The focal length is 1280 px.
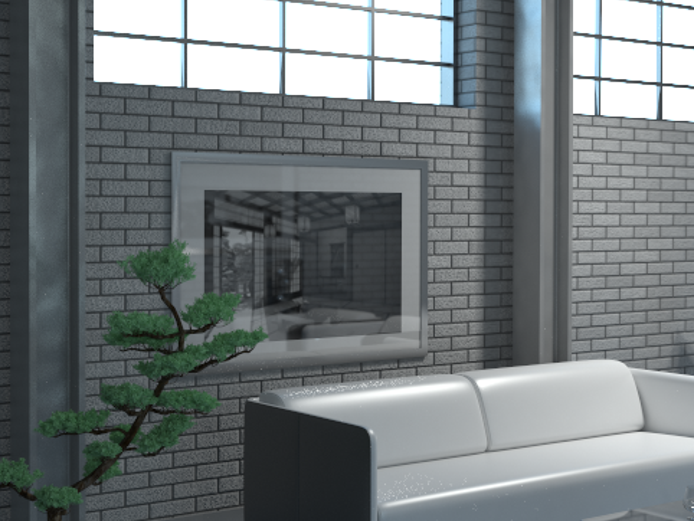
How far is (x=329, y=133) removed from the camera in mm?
6214

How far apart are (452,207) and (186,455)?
76.7 inches

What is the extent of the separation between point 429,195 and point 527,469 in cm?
179

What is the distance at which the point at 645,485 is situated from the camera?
5566 mm

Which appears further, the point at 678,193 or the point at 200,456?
the point at 678,193

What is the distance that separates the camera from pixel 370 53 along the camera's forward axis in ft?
21.6

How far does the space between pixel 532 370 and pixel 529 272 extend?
0.77 metres

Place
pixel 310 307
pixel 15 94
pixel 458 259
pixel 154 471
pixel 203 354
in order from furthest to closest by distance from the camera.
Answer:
1. pixel 458 259
2. pixel 310 307
3. pixel 154 471
4. pixel 15 94
5. pixel 203 354

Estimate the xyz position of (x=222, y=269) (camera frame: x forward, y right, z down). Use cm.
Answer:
(586, -57, 4)

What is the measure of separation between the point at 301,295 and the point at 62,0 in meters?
1.83

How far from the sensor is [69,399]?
17.1 ft

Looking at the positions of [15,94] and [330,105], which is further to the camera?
[330,105]

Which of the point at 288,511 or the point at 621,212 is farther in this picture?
the point at 621,212

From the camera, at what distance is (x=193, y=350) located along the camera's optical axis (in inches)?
171

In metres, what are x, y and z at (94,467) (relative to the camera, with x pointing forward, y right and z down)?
(4.61, -0.91, 0.75)

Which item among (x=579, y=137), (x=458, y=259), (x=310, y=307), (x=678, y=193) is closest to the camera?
(x=310, y=307)

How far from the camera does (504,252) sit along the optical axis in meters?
6.93

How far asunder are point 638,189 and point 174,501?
3415 mm

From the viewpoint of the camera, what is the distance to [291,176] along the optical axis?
239 inches

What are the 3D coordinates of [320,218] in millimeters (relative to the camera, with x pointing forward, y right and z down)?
(6179, -130, -206)

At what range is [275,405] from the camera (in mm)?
5270

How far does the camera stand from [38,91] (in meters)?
5.10

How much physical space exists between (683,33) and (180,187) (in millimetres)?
3853
